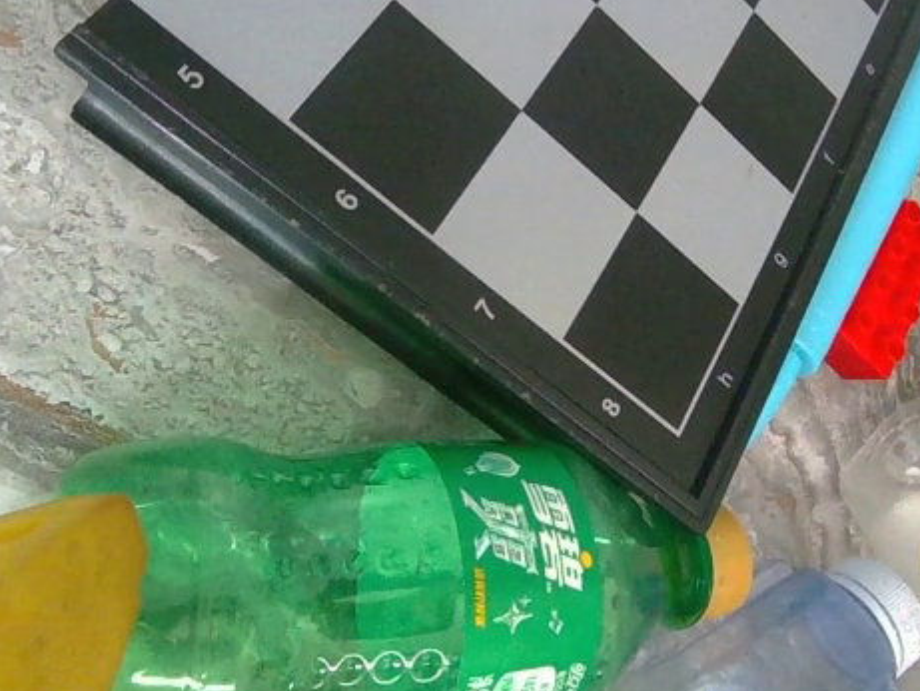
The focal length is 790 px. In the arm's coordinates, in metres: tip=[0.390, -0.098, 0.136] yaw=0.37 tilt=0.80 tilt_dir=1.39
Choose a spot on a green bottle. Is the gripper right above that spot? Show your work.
Green bottle: pixel (390, 590)
Spot straight below the gripper: (369, 490)
Offset right in the image ≈ 0.002 m
Offset up in the image ≈ -0.017 m
Image right, in the arm's axes = (cos(yaw), sin(yaw)) = (cos(0.37), sin(0.37)) = (0.932, 0.362)
Image up, in the arm's axes = (-sin(yaw), cos(yaw)) = (-0.362, 0.932)
Move = offset right × image right + offset up × image up = 0.002 × (0.932, 0.362) + (-0.017) × (-0.362, 0.932) = (0.008, -0.015) m
Goal = tip + move = (0.390, -0.098) + (0.008, -0.015) = (0.398, -0.113) m
Distance to move = √(0.008² + (-0.015)²) = 0.017 m
Lined up (within 0.02 m)? 0.017 < 0.02, so yes
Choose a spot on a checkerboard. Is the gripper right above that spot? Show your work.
Checkerboard: pixel (569, 60)
Spot straight below the gripper: (369, 490)
Offset right in the image ≈ 0.050 m
Offset up in the image ≈ 0.102 m
Image right, in the arm's axes = (cos(yaw), sin(yaw)) = (cos(0.37), sin(0.37)) = (0.932, 0.362)
Image up, in the arm's axes = (-sin(yaw), cos(yaw)) = (-0.362, 0.932)
Move = offset right × image right + offset up × image up = 0.050 × (0.932, 0.362) + 0.102 × (-0.362, 0.932) = (0.010, 0.113) m
Goal = tip + move = (0.390, -0.098) + (0.010, 0.113) = (0.400, 0.015) m
Distance to move = √(0.010² + 0.113²) = 0.113 m
Lined up (within 0.02 m)? 0.113 ≥ 0.02, so no
